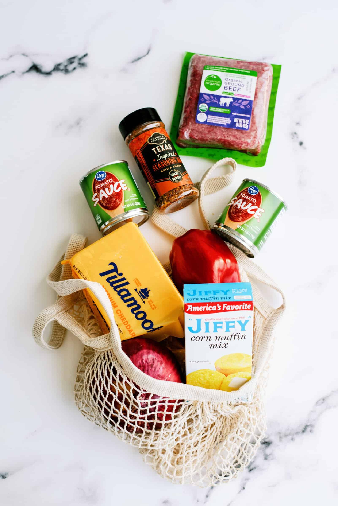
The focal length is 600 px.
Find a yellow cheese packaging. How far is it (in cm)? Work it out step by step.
Location: (130, 286)
Opposite edges: (96, 241), (175, 336)
Apparent span = √((175 - 96)² + (336 - 241)²) = 124 px
Actual span ≈ 15.7 cm
Depth = focal length · actual span / apparent span = 600 · 15.7 / 124 = 76.0 cm
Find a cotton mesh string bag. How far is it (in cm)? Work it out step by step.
Location: (149, 401)
Opposite edges: (76, 234), (227, 479)
Apparent span = √((227 - 76)² + (479 - 234)²) = 288 px
Actual span ≈ 37.3 cm
Depth = focal length · actual span / apparent span = 600 · 37.3 / 288 = 77.7 cm
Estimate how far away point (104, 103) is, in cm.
88.5
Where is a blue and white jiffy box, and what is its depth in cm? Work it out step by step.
Location: (218, 334)
Opposite edges: (218, 283), (218, 389)
Apparent span = 389 - 283 = 106 px
Actual span ≈ 12.8 cm
Depth = focal length · actual span / apparent span = 600 · 12.8 / 106 = 72.5 cm
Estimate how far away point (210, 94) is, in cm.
86.2
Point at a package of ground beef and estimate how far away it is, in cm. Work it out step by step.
Location: (225, 108)
Opposite edges: (223, 156), (227, 58)
Apparent span = √((227 - 223)² + (156 - 58)²) = 98 px
Actual span ≈ 14.0 cm
Depth = focal length · actual span / apparent span = 600 · 14.0 / 98 = 85.7 cm
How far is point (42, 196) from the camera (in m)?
0.861
